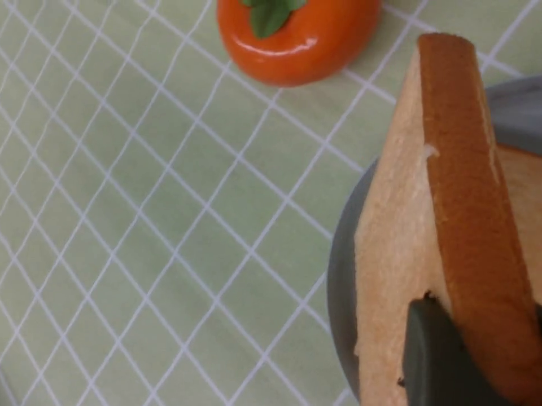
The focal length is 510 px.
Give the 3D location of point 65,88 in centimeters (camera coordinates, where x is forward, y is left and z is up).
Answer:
(46.2, 18.4, 10.3)

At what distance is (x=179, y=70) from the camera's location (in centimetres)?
38.5

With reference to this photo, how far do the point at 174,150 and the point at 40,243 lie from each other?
16.5cm

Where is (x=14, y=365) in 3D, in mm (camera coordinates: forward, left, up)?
(438, 220, -139)

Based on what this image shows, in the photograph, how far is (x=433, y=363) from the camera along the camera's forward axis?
8.5 centimetres

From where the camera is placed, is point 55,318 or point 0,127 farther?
point 0,127

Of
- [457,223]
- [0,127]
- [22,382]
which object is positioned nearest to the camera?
[457,223]

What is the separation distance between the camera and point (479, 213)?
121mm

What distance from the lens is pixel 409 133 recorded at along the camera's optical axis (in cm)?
16.2

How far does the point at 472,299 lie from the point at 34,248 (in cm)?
42.5

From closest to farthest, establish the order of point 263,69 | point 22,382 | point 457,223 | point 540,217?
1. point 457,223
2. point 540,217
3. point 263,69
4. point 22,382

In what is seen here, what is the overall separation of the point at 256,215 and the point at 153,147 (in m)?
0.112

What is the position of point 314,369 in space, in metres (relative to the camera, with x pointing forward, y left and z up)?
(0.288, -0.024, -0.094)

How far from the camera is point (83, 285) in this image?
40.6cm

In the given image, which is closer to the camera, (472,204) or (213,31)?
(472,204)

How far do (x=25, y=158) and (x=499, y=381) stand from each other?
48.1 centimetres

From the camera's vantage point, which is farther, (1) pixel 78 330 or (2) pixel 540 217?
(1) pixel 78 330

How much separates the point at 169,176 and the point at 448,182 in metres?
0.272

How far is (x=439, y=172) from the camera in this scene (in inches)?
5.25

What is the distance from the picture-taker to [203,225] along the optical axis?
0.349 m

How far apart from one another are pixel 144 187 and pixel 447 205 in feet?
0.972

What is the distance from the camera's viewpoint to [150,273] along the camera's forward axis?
36.9 cm

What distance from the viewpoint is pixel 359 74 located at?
30.2 cm
